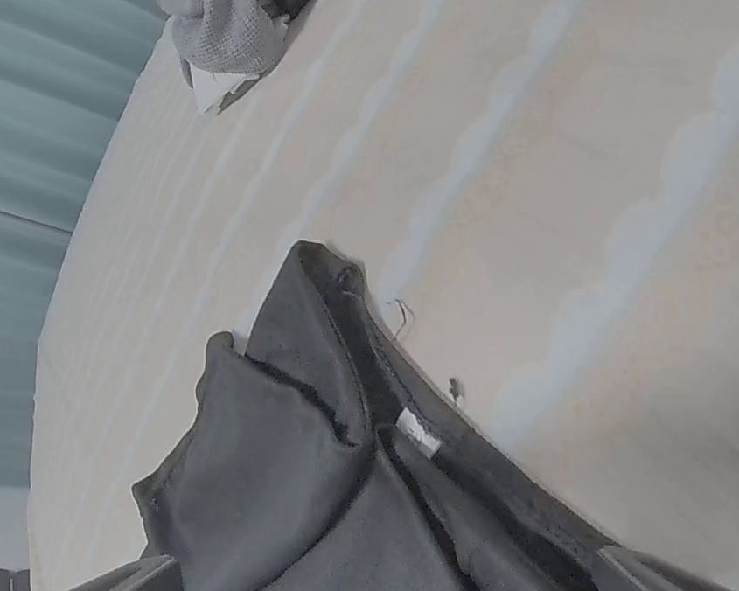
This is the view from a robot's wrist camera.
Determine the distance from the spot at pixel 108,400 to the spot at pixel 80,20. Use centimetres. 130.1 centimetres
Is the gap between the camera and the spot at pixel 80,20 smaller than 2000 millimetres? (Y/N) Y
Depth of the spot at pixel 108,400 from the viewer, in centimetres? 46.4 centimetres
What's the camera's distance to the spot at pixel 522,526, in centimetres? 11.2 centimetres
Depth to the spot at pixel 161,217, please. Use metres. 0.459 metres
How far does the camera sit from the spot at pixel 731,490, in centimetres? 8.1 centimetres
